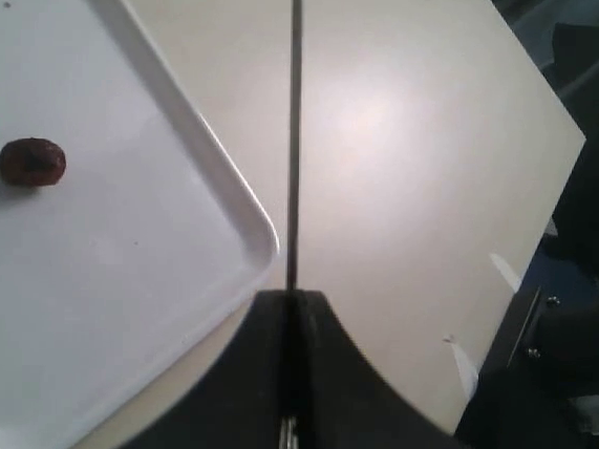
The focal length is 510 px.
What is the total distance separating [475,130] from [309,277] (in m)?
0.32

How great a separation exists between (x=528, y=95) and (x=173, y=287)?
590 millimetres

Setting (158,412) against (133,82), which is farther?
(133,82)

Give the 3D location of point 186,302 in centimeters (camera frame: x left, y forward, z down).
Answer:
(6.1, 28.2, 4.2)

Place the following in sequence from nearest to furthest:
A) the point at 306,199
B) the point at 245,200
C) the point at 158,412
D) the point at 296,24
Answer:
the point at 158,412 < the point at 245,200 < the point at 306,199 < the point at 296,24

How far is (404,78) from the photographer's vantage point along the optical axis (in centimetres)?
51.3

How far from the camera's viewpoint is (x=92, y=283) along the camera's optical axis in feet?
0.83

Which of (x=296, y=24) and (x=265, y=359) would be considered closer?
(x=265, y=359)

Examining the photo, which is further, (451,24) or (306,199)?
(451,24)

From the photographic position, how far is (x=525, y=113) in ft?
2.17

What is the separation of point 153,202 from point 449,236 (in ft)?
0.90

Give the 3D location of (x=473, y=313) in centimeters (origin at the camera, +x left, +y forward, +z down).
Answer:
(-14.4, 44.0, 7.3)

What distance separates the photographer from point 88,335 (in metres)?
0.25

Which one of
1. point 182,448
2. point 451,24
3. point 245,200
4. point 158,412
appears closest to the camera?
point 182,448

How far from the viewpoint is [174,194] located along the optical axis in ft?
0.99

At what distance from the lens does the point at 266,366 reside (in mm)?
84

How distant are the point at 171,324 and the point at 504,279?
0.33 m

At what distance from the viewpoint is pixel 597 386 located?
1.294 ft

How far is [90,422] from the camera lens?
0.761 feet

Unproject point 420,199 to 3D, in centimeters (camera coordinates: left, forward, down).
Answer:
(-10.6, 45.4, -2.2)

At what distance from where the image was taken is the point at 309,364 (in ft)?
0.28

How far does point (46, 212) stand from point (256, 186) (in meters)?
0.13

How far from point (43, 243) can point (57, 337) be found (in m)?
0.04
